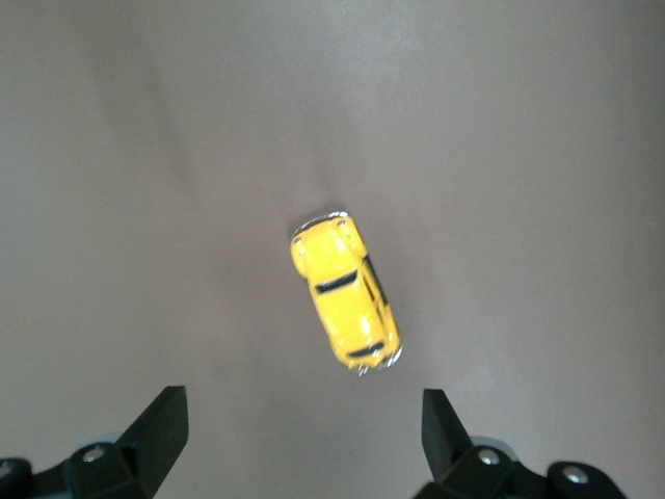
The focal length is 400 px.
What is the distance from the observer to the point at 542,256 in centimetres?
27.0

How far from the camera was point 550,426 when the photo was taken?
29.4 cm

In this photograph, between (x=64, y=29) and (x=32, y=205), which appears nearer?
(x=64, y=29)

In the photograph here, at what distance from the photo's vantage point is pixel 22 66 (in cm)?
26.3

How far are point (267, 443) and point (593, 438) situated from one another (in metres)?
0.244

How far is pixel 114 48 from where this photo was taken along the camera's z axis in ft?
0.844

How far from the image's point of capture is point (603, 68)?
24.3cm

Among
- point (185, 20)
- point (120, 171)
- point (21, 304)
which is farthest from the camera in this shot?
point (21, 304)

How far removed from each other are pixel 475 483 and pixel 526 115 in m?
0.228

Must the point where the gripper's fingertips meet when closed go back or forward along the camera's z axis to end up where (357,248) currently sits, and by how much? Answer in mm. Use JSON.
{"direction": "forward", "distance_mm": 95}

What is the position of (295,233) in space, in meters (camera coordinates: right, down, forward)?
(-0.027, -0.012, 0.275)

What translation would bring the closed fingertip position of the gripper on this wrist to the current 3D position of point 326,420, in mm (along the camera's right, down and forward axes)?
(4, 69, 141)

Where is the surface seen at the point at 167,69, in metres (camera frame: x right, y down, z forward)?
(-0.108, -0.118, 0.258)

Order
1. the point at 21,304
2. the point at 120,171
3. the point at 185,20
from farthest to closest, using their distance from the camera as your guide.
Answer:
the point at 21,304, the point at 120,171, the point at 185,20

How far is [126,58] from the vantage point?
258 millimetres

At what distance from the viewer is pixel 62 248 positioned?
289mm

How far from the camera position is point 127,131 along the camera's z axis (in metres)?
0.268

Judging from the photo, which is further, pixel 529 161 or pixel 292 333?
pixel 292 333

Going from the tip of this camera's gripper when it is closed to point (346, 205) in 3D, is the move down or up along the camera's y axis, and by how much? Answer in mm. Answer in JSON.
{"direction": "up", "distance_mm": 90}

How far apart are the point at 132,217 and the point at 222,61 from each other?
0.403 feet

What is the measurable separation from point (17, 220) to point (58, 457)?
19.5 cm

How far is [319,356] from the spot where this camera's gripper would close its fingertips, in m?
0.132

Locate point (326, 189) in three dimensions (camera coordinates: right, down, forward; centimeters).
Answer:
(-0.6, -4.1, 26.9)

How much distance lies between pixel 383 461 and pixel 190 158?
26.5 cm

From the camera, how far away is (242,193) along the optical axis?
0.895ft

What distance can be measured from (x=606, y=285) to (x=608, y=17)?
0.549ft
